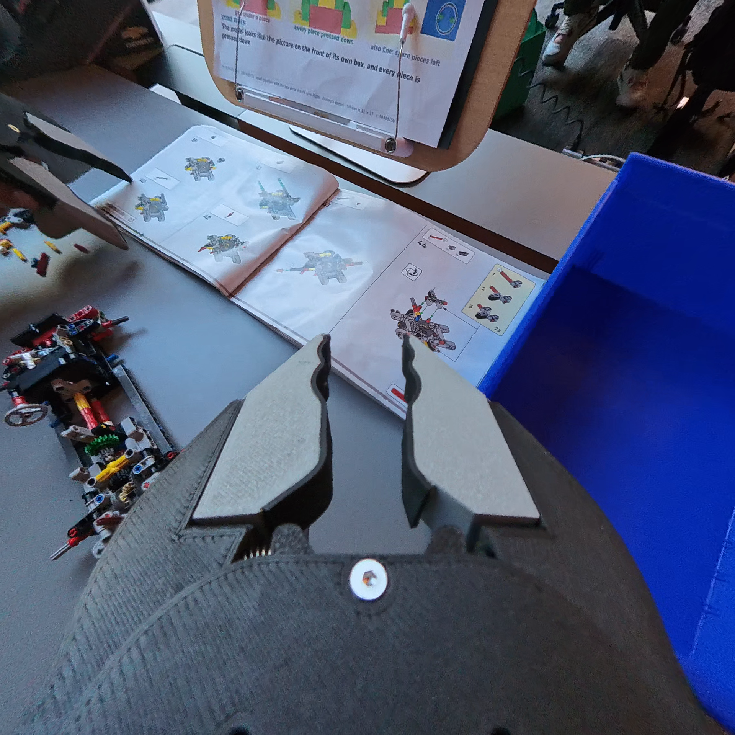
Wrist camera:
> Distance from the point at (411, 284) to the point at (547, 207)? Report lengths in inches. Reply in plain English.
Roughly 7.4 in.
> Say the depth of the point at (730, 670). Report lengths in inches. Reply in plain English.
Roughly 7.0 in.
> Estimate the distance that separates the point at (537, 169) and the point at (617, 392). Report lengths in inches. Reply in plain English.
Best guess: 11.2 in.
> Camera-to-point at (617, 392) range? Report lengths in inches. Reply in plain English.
10.4 in, roughly.
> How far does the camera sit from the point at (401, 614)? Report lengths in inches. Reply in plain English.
Roughly 1.8 in from the viewpoint.
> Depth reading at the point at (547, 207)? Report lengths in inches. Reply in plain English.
Roughly 13.8 in.
